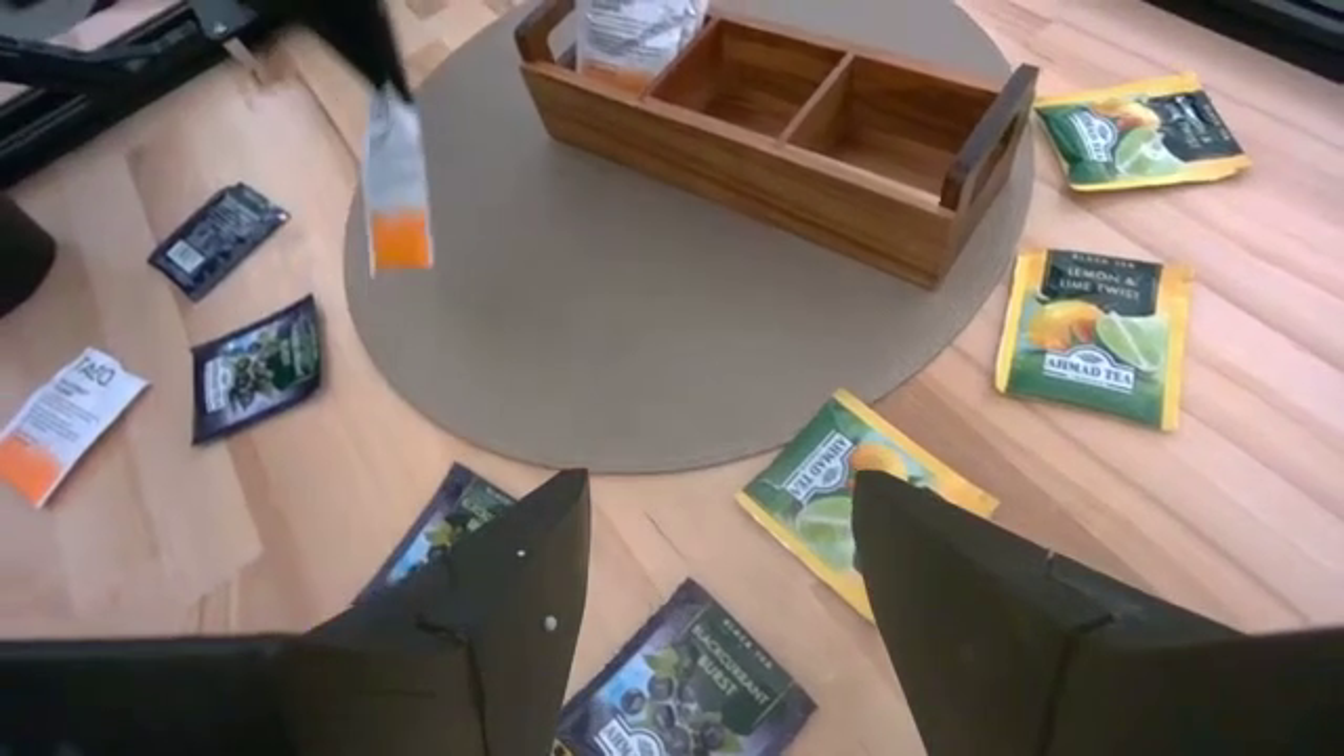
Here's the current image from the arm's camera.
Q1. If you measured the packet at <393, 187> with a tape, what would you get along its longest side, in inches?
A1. 2.9 in

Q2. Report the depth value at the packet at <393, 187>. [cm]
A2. 29.4 cm

